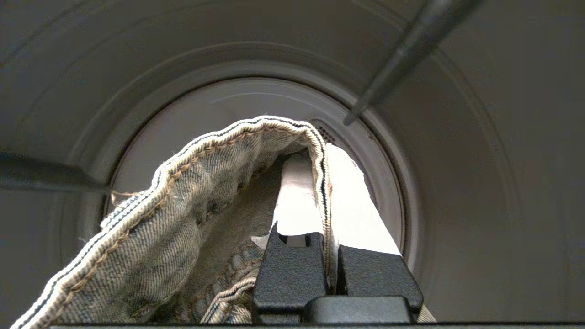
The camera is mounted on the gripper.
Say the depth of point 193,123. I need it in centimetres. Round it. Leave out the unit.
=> 64
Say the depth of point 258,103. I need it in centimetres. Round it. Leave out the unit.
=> 64
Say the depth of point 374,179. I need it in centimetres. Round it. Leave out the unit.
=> 63
